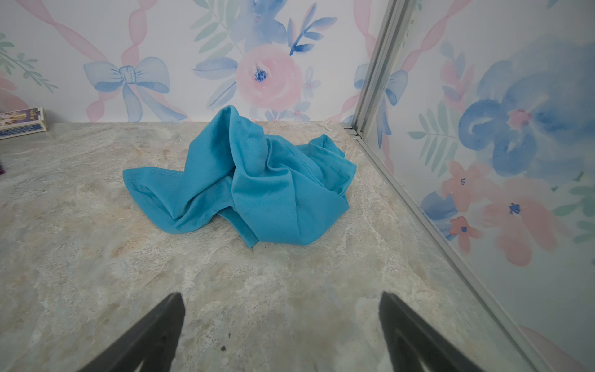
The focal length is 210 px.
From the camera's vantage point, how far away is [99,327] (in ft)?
0.589

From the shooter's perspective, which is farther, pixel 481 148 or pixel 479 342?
pixel 481 148

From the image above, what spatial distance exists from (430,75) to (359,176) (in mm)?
201

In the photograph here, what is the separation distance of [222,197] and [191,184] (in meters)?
0.038

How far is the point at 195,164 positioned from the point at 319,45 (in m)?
0.352

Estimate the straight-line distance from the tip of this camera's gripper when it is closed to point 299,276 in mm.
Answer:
140

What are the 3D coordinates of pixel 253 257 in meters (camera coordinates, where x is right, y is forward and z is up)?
(-0.032, 0.238, -0.077)

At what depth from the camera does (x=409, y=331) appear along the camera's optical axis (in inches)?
2.89

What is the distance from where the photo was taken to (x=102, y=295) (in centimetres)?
19.8

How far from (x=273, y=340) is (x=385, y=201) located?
0.241 metres

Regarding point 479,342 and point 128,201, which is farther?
point 128,201

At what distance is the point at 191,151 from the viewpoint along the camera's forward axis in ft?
0.807

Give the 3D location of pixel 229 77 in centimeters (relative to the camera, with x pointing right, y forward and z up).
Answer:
(-10.7, 43.0, 21.1)

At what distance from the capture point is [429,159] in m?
0.363

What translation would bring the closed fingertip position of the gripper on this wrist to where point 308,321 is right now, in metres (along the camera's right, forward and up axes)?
(0.027, 0.102, -0.069)

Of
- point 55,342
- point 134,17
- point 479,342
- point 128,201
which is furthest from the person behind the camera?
point 134,17

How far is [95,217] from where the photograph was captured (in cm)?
25.9

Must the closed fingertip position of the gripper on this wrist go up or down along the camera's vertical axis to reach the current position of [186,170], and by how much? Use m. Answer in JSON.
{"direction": "up", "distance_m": 0.067}

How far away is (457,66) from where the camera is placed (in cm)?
31.0

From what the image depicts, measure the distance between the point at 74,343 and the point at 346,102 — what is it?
1.861ft

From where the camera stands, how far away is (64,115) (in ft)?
1.370

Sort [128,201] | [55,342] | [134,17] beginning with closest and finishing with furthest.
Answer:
1. [55,342]
2. [128,201]
3. [134,17]

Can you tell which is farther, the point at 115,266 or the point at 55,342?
the point at 115,266

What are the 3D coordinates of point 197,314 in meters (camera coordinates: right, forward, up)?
(-0.077, 0.193, -0.112)

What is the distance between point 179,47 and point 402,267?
1.601 feet

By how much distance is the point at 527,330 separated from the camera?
245mm

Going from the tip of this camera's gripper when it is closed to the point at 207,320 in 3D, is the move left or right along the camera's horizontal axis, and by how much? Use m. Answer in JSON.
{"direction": "left", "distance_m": 0.066}
